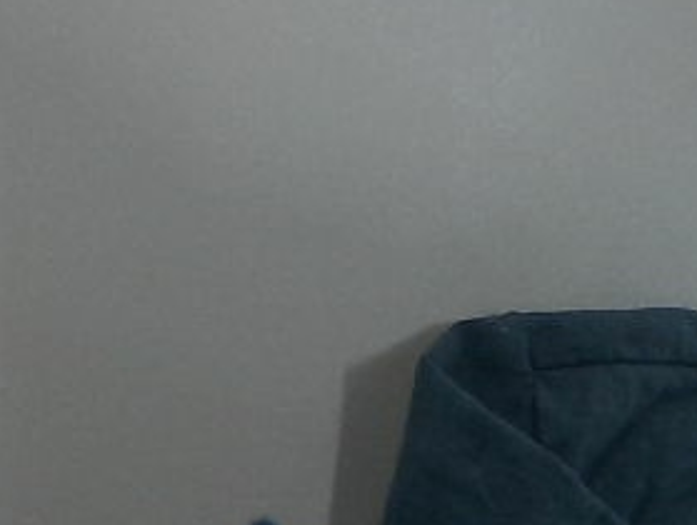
Q1. More than 190mm between the camera and pixel (346, 76)?
A1. yes

Q2. Give me the range from the camera to pixel (520, 11). Report lengths in millimetres. Digits only.
A2. 303

Q3. Which is nearer to us in this shot, pixel (678, 11) or pixel (53, 323)?
A3. pixel (53, 323)

Q4. how far away is pixel (678, 118) from the camera in this shot
Report lengths in millimetres. Digits only.
A4. 323

